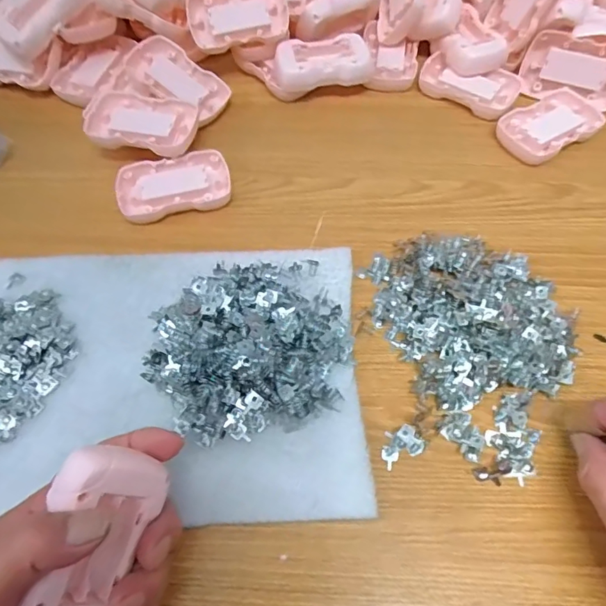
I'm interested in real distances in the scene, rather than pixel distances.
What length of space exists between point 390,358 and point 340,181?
6.51 inches

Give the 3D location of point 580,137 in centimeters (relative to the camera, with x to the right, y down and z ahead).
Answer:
(24.1, -14.4, 42.2)

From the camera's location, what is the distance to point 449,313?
326 millimetres

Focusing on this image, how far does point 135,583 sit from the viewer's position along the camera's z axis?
9.06 inches

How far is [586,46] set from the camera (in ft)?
1.398

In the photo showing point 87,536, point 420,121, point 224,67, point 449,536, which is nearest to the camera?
point 87,536

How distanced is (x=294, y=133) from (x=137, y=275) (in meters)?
0.195

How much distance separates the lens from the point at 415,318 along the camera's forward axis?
0.332 metres

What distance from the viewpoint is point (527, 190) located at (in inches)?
15.85

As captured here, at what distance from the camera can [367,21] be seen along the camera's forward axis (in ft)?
1.619

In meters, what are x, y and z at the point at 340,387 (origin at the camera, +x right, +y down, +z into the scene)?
(0.024, 0.054, 0.309)

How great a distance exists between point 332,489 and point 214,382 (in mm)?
93

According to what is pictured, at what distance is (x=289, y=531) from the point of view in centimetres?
27.7

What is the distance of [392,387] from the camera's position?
12.64 inches

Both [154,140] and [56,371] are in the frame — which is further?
[154,140]

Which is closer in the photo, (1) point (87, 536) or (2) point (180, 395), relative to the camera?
(1) point (87, 536)

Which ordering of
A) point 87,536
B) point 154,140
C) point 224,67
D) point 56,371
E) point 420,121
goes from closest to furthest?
point 87,536
point 56,371
point 154,140
point 420,121
point 224,67

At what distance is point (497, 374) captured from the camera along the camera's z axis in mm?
314

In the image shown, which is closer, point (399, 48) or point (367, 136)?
point (367, 136)

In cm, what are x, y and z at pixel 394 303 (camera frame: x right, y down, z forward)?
(6.4, 0.0, 34.2)

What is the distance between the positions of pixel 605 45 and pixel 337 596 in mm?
482

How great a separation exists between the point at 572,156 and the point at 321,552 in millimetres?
375

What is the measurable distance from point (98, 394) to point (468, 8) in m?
0.476
